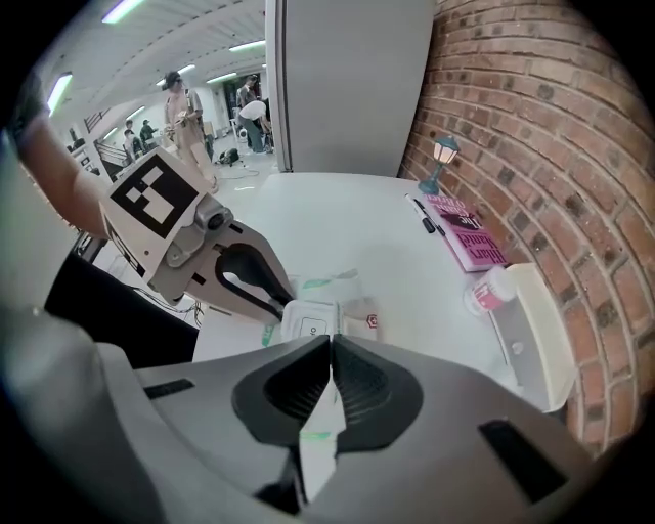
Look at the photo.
pixel (337, 168)/pixel (314, 129) closer to camera: pixel (314, 129)
pixel (200, 288) distance to camera (cm): 10.9
pixel (310, 127) to pixel (337, 168) straight line (cm): 20.2
pixel (394, 318) camera distance (cm): 19.7
farther of pixel (338, 223) and pixel (359, 146): pixel (359, 146)
